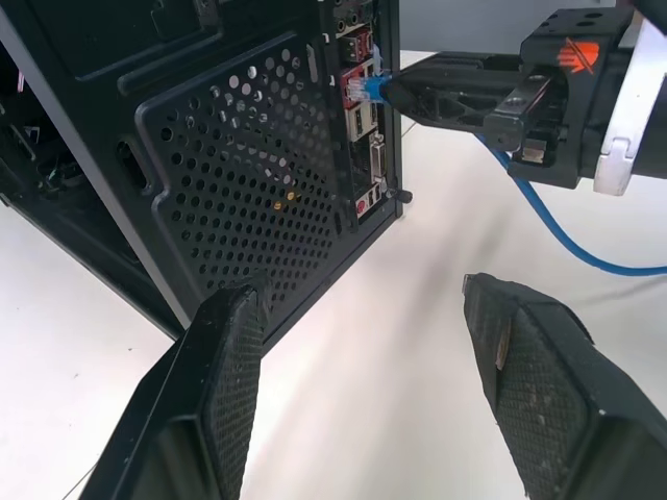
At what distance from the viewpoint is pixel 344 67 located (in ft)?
0.72

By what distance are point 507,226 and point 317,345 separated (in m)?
0.17

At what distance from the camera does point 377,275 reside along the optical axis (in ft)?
1.00

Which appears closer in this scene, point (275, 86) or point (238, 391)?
point (238, 391)

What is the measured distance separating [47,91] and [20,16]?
0.065ft

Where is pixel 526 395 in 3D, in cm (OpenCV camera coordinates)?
(3.4, 2.5, 7.1)

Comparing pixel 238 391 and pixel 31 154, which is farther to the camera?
pixel 31 154

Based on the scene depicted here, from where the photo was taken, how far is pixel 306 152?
0.721ft

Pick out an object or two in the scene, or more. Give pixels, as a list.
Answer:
- mesh vent (250, 198)

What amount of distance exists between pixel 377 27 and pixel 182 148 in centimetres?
13.9

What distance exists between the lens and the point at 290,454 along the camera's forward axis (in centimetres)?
22.0

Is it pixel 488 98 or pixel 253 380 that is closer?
pixel 253 380

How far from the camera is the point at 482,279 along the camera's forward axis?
96 millimetres

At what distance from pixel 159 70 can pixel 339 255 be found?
0.17 metres

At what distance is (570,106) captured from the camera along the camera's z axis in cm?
14.4

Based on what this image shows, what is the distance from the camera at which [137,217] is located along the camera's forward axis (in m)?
0.16

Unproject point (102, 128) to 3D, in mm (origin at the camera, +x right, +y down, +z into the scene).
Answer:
(-78, -42, 138)

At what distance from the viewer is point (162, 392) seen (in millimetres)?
62
